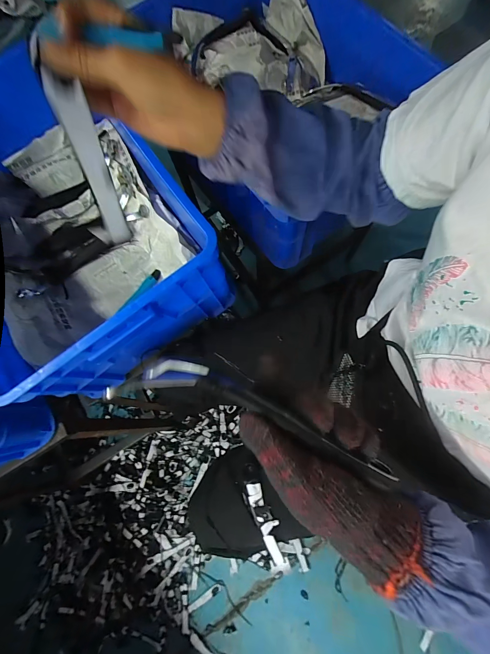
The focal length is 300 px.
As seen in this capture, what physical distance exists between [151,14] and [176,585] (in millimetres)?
1445

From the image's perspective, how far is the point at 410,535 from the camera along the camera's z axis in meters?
0.217

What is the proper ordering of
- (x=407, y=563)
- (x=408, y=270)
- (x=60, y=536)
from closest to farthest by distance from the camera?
(x=407, y=563) → (x=408, y=270) → (x=60, y=536)

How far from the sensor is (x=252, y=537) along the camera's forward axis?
0.483m

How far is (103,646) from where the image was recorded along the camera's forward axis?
88.7 centimetres

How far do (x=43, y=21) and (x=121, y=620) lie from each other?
1.587m

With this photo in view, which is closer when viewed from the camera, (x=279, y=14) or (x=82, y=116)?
(x=82, y=116)

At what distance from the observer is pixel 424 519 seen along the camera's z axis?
235mm

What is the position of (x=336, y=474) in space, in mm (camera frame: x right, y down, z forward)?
(64, 102, 210)

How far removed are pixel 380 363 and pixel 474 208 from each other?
182 mm

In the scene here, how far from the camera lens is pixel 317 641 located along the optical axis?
0.884 m

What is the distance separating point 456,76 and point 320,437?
0.300 metres

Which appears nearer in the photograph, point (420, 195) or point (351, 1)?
point (420, 195)

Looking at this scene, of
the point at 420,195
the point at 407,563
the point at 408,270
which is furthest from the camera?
the point at 408,270

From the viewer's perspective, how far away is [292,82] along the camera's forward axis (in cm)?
59.1

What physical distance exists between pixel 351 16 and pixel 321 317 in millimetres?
480

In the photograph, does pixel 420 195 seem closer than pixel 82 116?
No

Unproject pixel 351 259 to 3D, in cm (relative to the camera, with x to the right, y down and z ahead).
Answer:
(37.2, -23.4, 105.3)

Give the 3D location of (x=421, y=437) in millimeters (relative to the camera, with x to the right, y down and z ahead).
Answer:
(184, 115, 315)

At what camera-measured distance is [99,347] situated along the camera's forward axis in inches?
15.29

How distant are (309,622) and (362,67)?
1.374m

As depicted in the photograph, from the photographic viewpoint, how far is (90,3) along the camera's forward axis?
235mm

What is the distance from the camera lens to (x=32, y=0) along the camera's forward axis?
673 millimetres
